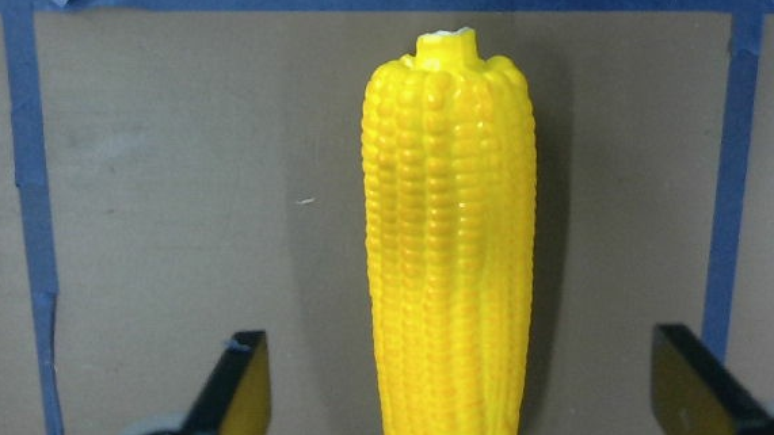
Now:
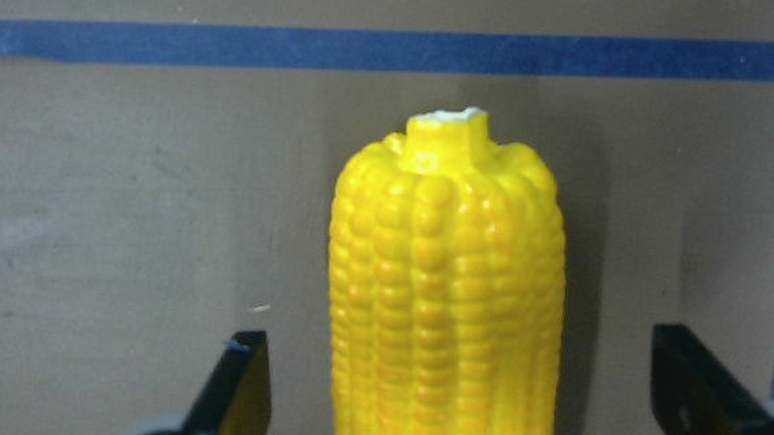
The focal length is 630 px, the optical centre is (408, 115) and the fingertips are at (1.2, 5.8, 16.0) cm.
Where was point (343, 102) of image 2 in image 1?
[367, 36]
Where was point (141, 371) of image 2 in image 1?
[213, 256]
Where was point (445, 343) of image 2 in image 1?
[448, 188]
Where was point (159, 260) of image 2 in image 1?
[228, 164]
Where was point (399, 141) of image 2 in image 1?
[410, 59]
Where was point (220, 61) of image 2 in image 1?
[273, 7]
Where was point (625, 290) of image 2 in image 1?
[588, 179]
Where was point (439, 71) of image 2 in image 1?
[439, 10]
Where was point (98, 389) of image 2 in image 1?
[180, 270]
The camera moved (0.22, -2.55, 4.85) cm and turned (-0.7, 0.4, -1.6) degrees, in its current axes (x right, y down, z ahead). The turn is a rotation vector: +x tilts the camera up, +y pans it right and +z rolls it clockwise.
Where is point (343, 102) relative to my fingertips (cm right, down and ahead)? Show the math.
In image 1: (367, 36)
Lens distortion: small
With the camera's turn undone = (367, 36) rotated by (0.7, -0.4, 1.6) degrees = (365, 27)
Disparity in y = 27 - 102 = -75 px
Pixels from centre = 27 - 115 = -88 px
Depth = (focal length * move down - pixels from centre * move ahead) / disparity = (630 * (-2.55) - (-88) * 4.85) / (-75) = (-1606.5 - (-426.8)) / (-75) = -1179.7 / (-75) = 15.7 cm
Right of the camera = (x - centre x) * depth / focal length = (343 - 408) * 15.7 / 630 = -1.6 cm
Down from the camera = (y - centre y) * depth / focal length = (102 - 115) * 15.7 / 630 = -0.3 cm
Offset = (right, down, depth) - fingertips = (-1.6, -0.3, 15.7) - (1.2, 5.8, 16.0) = (-2.8, -6.1, -0.3) cm
Between the fingers? no
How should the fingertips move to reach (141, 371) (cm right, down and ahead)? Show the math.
In image 1: (213, 256)
Lens distortion: small
With the camera's turn undone = (213, 256) rotated by (0.7, -0.4, 1.6) degrees = (205, 243)
Disparity in y = 243 - 371 = -128 px
Pixels from centre = 243 - 115 = 128 px
Depth = (focal length * move down - pixels from centre * move ahead) / disparity = (630 * (-2.55) - 128 * 4.85) / (-128) = (-1606.5 - 620.8) / (-128) = -2227.3 / (-128) = 17.4 cm
Right of the camera = (x - centre x) * depth / focal length = (141 - 408) * 17.4 / 630 = -7.4 cm
Down from the camera = (y - centre y) * depth / focal length = (371 - 115) * 17.4 / 630 = 7.1 cm
Offset = (right, down, depth) - fingertips = (-7.4, 7.1, 17.4) - (1.2, 5.8, 16.0) = (-8.6, 1.3, 1.4) cm
Between the fingers? no
